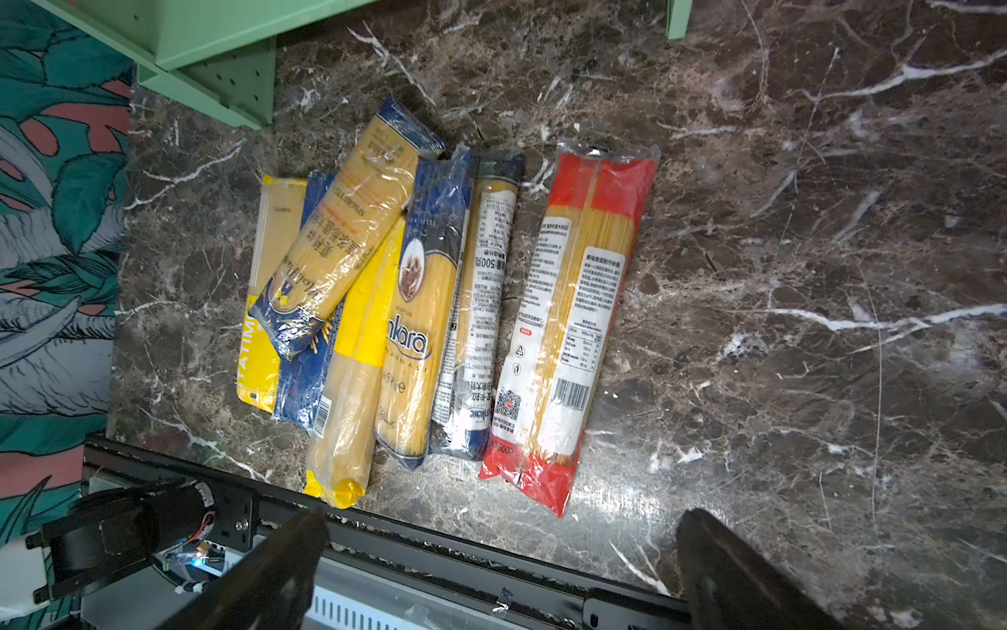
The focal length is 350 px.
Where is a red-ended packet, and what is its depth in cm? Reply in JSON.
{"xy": [603, 182], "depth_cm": 28.9}
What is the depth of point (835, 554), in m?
0.26
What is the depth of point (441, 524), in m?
0.36
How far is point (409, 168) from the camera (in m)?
0.35
